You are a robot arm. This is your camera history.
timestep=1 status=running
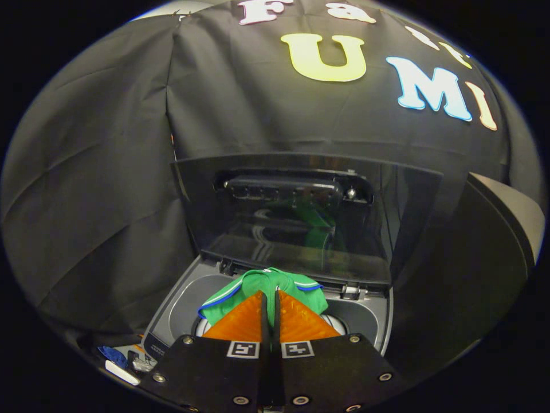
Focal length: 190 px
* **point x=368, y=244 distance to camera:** 21.9 cm
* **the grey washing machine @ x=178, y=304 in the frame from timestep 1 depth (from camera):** 24.0 cm
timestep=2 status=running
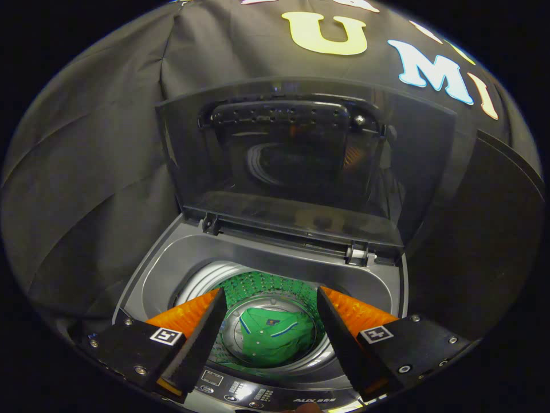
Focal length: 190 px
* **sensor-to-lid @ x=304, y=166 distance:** 19.8 cm
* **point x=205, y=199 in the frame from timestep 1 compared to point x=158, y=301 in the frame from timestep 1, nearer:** Point x=205, y=199 in the frame from timestep 1
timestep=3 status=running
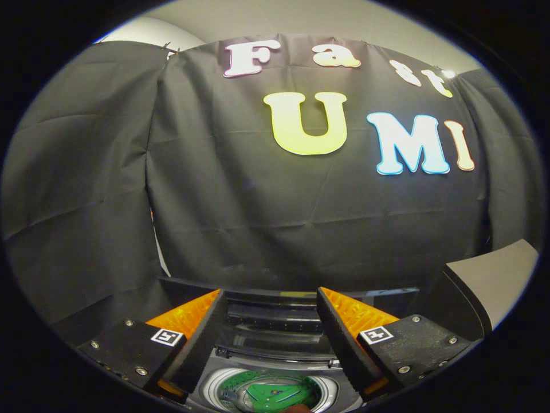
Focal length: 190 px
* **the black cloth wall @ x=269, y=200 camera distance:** 66.7 cm
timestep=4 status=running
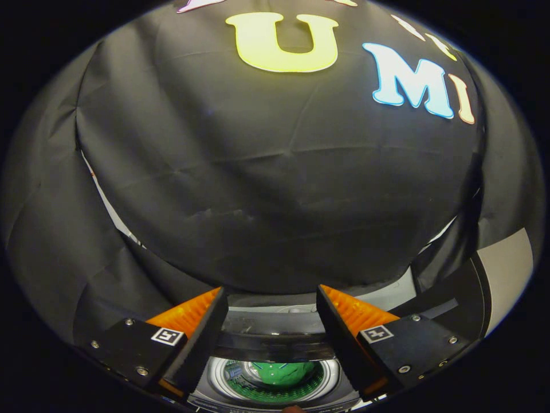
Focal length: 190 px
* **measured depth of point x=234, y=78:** 37.4 cm
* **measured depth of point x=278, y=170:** 53.8 cm
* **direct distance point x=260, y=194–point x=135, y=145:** 41.3 cm
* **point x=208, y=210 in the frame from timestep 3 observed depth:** 64.2 cm
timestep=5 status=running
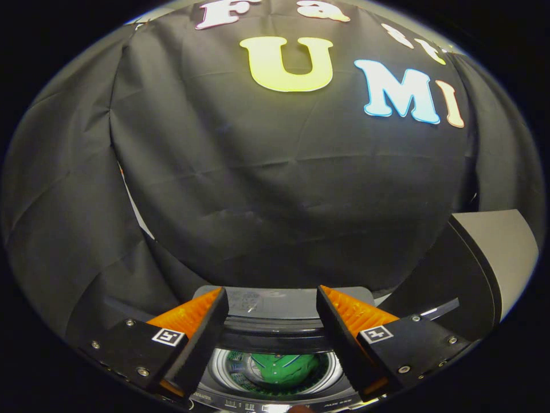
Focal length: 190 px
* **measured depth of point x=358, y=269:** 85.0 cm
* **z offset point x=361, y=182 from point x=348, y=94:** 13.7 cm
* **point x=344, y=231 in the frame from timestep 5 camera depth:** 73.6 cm
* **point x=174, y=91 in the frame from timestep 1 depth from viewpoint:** 51.4 cm
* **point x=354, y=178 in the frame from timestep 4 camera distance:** 57.8 cm
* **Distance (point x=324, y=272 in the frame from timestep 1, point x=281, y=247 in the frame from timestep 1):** 8.4 cm
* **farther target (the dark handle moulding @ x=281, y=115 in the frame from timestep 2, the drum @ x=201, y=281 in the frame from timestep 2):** The drum
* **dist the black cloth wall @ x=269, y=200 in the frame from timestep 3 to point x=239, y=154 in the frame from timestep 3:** 22.6 cm
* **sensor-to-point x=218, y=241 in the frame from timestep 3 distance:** 65.3 cm
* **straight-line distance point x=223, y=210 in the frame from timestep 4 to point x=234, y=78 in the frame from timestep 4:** 45.6 cm
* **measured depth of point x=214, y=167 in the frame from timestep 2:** 23.7 cm
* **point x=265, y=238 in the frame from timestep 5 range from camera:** 71.8 cm
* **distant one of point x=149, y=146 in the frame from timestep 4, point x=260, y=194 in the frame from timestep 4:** Point x=260, y=194 in the frame from timestep 4
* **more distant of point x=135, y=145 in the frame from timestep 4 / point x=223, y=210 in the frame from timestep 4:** Point x=223, y=210 in the frame from timestep 4
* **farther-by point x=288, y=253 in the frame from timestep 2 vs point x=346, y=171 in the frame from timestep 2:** 5.3 cm
